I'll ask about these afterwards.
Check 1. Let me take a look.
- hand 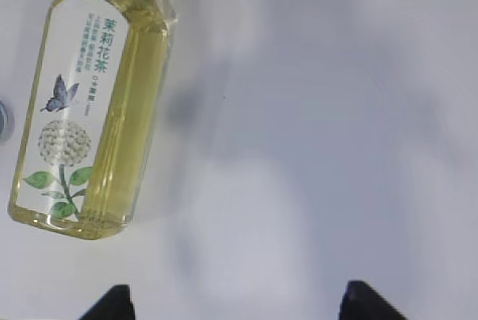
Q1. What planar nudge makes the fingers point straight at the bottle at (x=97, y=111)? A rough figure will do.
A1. 0.07 m to the left; 0.00 m up

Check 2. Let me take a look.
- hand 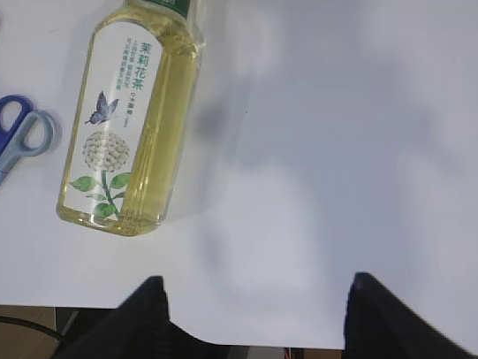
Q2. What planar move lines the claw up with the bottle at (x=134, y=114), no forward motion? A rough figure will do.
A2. 0.07 m to the left; 0.01 m up

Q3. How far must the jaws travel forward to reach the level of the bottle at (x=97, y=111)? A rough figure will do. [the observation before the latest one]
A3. roughly 0.16 m

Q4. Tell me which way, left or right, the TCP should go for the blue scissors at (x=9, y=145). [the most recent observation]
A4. left

